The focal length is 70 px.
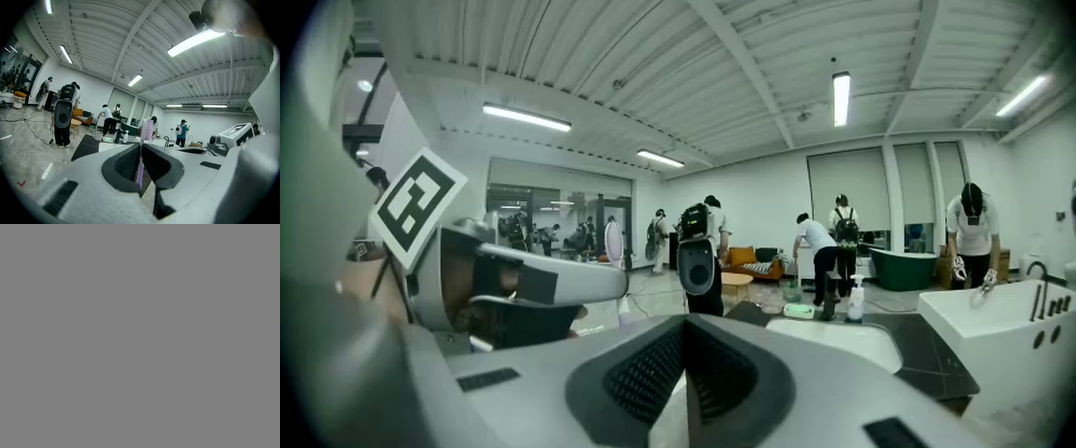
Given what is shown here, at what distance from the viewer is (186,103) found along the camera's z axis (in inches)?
150.99

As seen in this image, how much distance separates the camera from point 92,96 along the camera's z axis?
10.526ft

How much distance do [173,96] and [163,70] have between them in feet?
6.614

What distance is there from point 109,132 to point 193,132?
16.373 feet

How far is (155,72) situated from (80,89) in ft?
12.985

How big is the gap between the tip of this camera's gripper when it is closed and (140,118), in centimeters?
479.3

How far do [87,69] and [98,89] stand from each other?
1395 mm

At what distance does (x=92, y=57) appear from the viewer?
6.125 ft

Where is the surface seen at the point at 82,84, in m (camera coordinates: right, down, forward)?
(-3.244, -1.543, 2.851)

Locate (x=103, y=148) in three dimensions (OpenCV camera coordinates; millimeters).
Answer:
(-340, 348, 518)

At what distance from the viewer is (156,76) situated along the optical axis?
7.902 feet

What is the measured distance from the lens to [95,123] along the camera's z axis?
10.922 ft

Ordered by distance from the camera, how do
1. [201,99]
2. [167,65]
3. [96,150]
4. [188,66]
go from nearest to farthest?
1. [96,150]
2. [188,66]
3. [167,65]
4. [201,99]

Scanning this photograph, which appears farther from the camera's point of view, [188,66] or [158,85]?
[158,85]

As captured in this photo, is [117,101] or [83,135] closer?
[83,135]

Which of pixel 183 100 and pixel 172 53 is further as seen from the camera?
pixel 183 100

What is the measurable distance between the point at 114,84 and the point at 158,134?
5.136 m

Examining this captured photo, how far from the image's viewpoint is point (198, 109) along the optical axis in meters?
3.322

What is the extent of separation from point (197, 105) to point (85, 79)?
6.774 m

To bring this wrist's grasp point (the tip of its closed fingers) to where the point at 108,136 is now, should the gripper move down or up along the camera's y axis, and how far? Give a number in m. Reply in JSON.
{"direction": "down", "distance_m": 1.015}

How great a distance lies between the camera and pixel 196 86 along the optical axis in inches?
80.21

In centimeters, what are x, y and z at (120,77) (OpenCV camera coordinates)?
(-105.6, -178.8, 316.8)

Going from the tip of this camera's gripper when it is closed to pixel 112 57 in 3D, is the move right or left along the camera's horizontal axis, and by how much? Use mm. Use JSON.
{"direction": "left", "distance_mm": 1011}

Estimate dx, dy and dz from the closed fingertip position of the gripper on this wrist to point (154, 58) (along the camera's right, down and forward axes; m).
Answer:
(0.401, -1.596, 1.494)

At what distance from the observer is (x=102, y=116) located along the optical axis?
308.8 cm

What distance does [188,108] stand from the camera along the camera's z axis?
12.360 ft

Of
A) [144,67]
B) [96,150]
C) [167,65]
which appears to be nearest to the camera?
[96,150]
